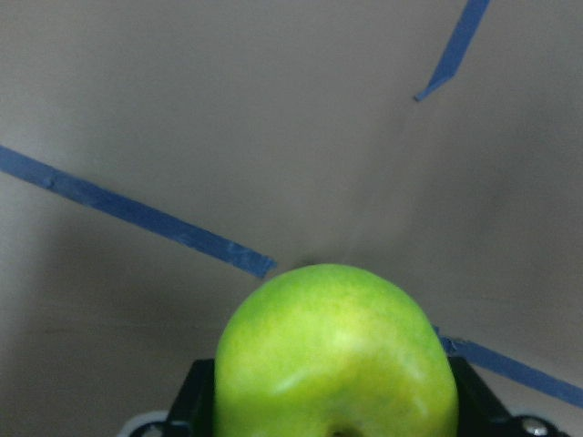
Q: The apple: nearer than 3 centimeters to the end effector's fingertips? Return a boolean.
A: False
